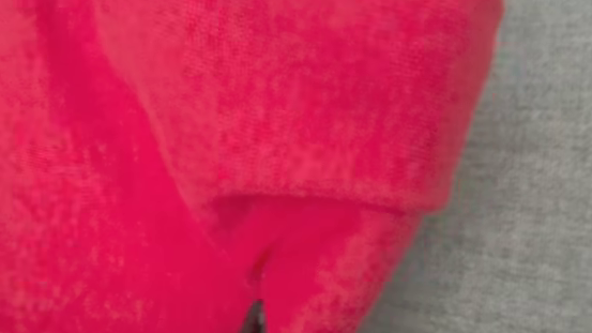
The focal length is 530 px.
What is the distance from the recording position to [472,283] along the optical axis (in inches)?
4.00

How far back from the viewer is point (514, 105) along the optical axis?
110 millimetres

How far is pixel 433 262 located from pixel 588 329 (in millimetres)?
30

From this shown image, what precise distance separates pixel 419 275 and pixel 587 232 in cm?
3.2

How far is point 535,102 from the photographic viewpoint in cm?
10.9

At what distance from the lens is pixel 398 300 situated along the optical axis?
0.106 meters

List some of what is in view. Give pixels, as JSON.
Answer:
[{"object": "red garment", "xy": [30, 212]}]

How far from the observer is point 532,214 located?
0.102m

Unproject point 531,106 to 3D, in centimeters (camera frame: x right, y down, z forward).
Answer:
(4.7, -1.2, 10.9)

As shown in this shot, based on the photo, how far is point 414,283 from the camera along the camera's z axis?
0.106m

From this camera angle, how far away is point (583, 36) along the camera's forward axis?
0.359 ft

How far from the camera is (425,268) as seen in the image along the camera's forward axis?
0.106 m

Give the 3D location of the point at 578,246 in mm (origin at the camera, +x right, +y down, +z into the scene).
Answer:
(52, 15, 96)
